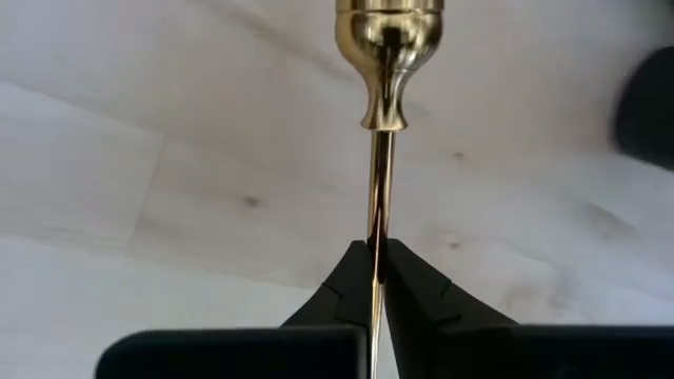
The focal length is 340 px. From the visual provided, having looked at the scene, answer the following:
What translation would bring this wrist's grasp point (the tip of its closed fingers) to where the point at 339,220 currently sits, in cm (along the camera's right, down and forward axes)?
(-1.0, -0.7, 3.9)

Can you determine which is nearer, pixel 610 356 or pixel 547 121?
pixel 610 356

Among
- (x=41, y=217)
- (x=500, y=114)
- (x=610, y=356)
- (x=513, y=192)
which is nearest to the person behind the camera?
(x=610, y=356)

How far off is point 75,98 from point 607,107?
0.801ft

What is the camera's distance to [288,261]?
147 mm

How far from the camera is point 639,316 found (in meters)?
0.306

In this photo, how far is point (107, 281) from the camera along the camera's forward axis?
0.122 meters

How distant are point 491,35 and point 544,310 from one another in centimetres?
19.7

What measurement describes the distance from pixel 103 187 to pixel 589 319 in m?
0.337

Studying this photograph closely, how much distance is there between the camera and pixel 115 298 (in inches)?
4.91

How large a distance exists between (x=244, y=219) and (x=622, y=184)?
240mm

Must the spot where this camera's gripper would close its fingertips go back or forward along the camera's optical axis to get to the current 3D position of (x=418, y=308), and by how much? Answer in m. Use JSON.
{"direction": "back", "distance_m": 0.045}

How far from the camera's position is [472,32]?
0.459ft

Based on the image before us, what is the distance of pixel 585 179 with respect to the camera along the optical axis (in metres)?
0.203

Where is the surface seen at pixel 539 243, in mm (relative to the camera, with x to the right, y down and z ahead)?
(124, 31, 209)

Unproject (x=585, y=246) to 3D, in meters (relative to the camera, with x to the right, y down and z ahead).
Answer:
(0.167, 0.037, 0.230)

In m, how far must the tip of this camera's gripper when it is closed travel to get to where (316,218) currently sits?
0.041

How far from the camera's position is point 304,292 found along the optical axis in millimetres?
156

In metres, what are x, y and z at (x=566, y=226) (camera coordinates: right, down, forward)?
(0.143, 0.021, 0.214)

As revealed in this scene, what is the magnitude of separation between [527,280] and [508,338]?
8.44 inches

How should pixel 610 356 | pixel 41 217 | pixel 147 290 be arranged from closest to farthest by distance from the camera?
pixel 610 356 → pixel 41 217 → pixel 147 290

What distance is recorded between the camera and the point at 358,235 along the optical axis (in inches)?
6.13

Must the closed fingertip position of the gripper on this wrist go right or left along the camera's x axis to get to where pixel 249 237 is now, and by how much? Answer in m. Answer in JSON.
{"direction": "left", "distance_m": 0.046}

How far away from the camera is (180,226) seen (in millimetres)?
124

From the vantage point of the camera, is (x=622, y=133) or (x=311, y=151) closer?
(x=311, y=151)

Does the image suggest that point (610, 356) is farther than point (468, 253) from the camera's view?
No

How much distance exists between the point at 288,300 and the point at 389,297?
79mm
